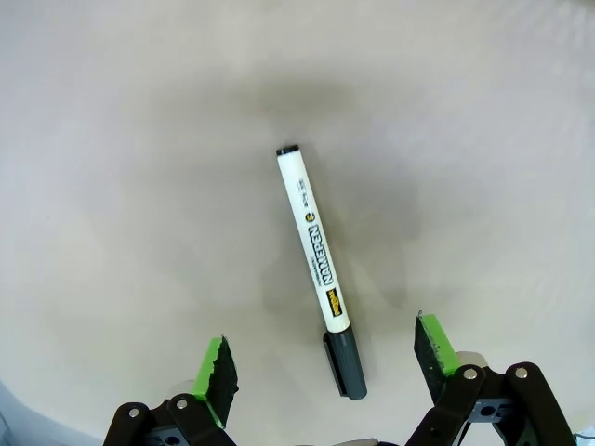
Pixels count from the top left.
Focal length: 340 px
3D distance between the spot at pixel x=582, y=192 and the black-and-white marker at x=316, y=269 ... 0.144 meters
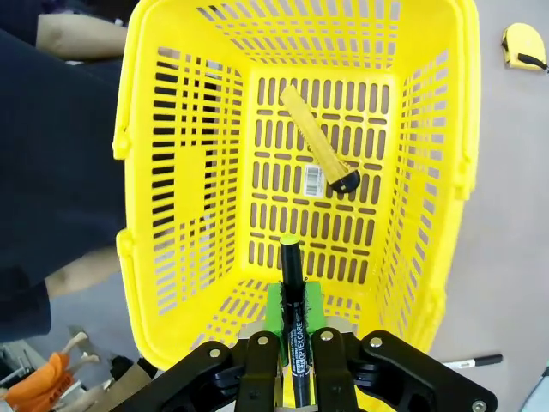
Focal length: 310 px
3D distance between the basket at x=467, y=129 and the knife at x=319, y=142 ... 0.209 meters
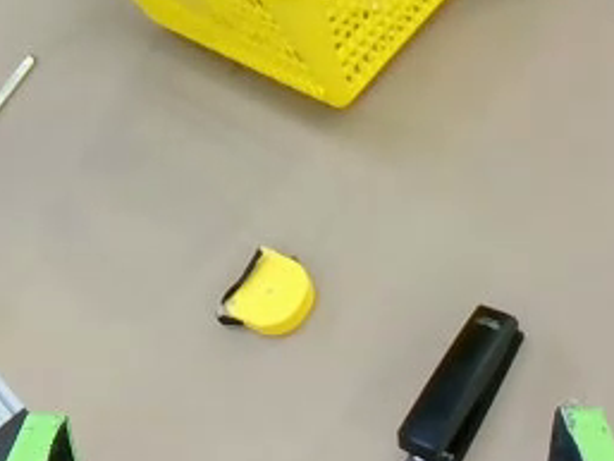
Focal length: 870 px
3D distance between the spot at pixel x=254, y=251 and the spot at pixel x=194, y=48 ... 0.262 meters
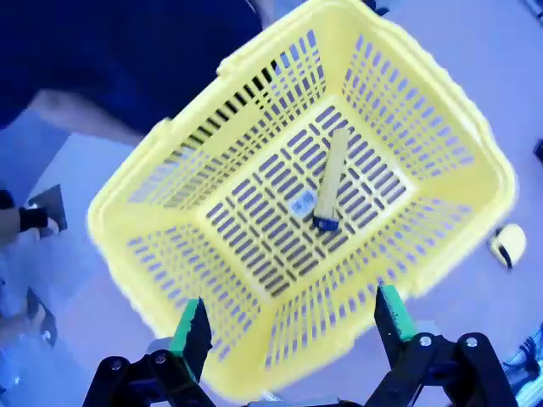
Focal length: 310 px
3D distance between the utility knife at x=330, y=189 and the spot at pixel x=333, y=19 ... 0.219 meters
